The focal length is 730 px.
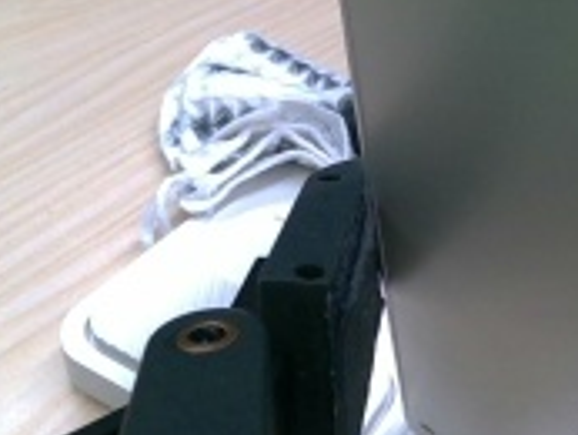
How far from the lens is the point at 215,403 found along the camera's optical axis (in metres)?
0.066

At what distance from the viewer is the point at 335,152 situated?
287mm

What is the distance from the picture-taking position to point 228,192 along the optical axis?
27.5cm

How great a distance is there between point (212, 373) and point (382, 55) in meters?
0.034

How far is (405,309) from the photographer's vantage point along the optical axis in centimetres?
11.6

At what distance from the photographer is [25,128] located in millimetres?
328

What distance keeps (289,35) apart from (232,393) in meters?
0.353

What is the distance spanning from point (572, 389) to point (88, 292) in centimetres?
18.8

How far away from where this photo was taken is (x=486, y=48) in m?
0.062

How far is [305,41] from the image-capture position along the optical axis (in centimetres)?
39.4

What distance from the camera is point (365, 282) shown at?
0.092 m

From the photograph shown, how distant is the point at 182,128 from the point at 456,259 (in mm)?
233

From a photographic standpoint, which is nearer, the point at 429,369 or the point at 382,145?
the point at 382,145

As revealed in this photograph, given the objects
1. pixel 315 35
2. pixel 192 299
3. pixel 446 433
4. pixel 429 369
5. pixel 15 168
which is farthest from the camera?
pixel 315 35

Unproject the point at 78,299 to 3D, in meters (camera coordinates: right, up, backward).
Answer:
(-0.066, -0.026, -0.256)

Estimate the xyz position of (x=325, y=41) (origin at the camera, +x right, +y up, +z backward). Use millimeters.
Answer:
(21, 95, -395)

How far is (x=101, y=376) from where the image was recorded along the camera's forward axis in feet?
0.715

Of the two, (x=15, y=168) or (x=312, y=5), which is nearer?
(x=15, y=168)

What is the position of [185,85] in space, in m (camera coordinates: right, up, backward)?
(-0.043, 0.057, -0.326)

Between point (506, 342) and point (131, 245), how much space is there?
0.193 m

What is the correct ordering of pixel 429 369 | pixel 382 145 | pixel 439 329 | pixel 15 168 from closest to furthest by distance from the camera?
1. pixel 382 145
2. pixel 439 329
3. pixel 429 369
4. pixel 15 168

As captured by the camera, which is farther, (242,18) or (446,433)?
(242,18)

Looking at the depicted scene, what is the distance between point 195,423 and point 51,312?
200 mm
